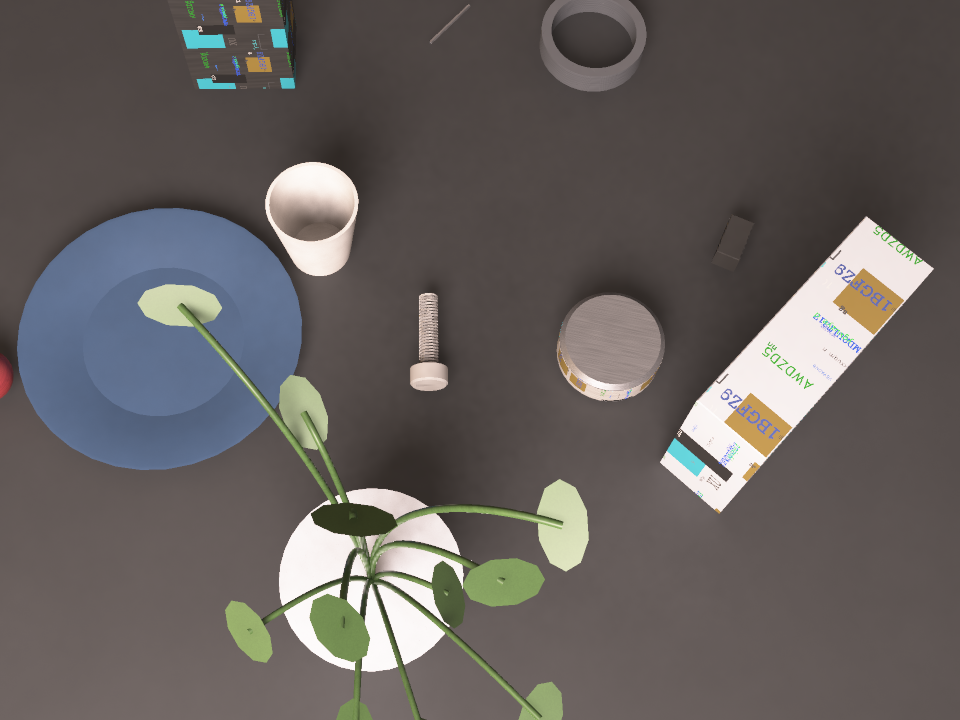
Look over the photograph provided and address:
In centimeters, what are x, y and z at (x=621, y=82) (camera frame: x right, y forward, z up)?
(12.6, 116.1, 24.8)

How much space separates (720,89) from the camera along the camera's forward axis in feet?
3.827

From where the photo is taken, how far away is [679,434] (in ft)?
3.170

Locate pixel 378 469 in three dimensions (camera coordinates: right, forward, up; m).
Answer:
(-0.081, 1.032, -0.087)

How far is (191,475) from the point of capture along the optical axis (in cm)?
102.5

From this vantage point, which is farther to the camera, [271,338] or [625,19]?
[625,19]

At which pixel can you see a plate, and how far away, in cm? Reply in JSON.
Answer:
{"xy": [147, 366], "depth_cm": 105.1}

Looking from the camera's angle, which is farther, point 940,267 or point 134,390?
point 940,267

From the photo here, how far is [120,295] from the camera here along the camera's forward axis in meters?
1.072

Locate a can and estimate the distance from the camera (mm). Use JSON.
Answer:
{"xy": [610, 346], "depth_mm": 1038}

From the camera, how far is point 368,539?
897mm

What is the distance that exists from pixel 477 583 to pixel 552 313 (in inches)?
17.89

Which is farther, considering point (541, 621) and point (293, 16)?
point (293, 16)

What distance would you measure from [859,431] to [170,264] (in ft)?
1.913

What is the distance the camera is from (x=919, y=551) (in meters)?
1.024

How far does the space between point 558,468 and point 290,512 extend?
0.703ft

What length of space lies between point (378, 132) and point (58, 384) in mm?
346

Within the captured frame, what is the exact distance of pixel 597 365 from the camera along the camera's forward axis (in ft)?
3.385

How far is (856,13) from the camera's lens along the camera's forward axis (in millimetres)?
1200
